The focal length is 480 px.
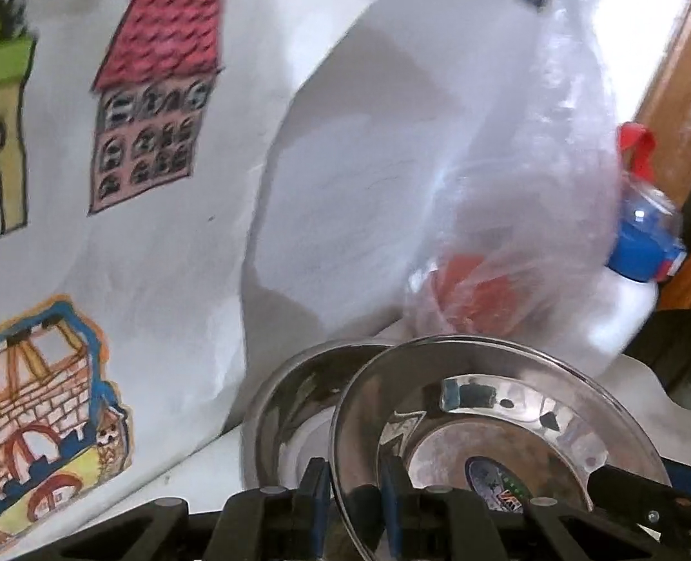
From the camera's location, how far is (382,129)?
0.685ft

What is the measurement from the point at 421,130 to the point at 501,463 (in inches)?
6.32

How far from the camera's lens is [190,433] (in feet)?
0.654

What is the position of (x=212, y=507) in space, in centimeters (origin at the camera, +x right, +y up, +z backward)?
(-6.3, -10.3, -19.8)

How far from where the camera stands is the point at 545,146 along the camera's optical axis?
236 mm

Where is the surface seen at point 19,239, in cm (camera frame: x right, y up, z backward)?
(-8.2, 1.4, -10.2)

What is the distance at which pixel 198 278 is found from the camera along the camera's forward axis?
0.551 feet

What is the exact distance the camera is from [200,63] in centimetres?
11.7

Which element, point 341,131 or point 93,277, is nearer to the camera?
point 93,277

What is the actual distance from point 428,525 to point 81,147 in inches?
4.77

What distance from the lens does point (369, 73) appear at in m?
0.178

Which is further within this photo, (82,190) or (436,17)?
(436,17)

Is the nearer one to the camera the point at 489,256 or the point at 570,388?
the point at 570,388

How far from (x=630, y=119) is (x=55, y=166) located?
42.2cm

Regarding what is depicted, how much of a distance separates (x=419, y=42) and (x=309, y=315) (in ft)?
0.484

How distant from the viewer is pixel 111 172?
0.116 metres

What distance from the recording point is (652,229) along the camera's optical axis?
28.5 cm
